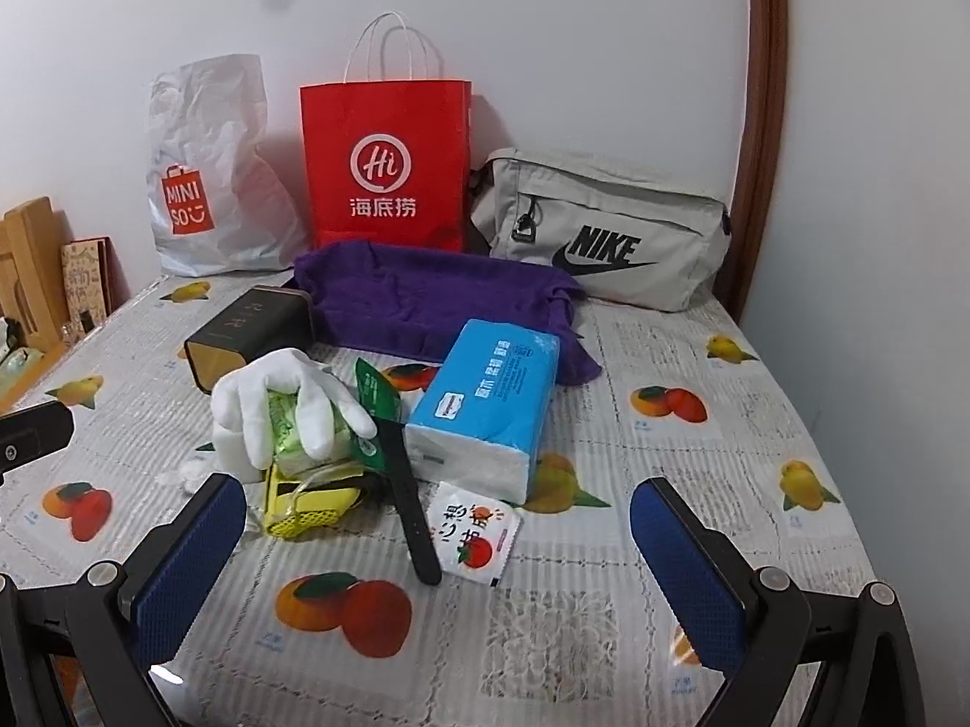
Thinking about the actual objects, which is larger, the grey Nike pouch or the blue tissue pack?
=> The grey Nike pouch
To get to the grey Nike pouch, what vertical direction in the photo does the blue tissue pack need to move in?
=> Up
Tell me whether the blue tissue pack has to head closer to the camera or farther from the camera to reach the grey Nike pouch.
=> Farther
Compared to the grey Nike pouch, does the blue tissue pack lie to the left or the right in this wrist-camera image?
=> Left
